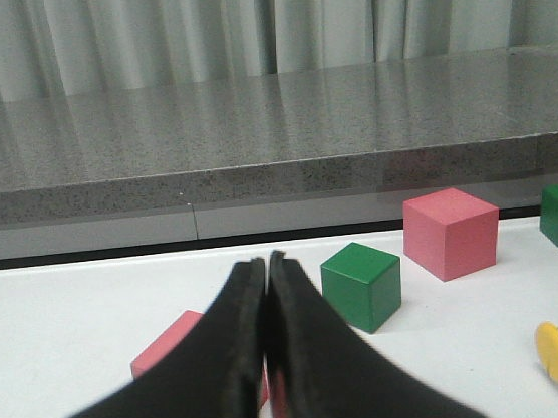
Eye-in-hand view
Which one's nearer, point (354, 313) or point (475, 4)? point (354, 313)
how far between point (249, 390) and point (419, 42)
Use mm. around 1164 mm
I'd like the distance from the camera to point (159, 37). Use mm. around 1133 mm
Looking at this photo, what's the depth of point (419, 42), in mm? around 1115 mm
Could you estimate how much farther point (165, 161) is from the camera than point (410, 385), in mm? around 505 mm
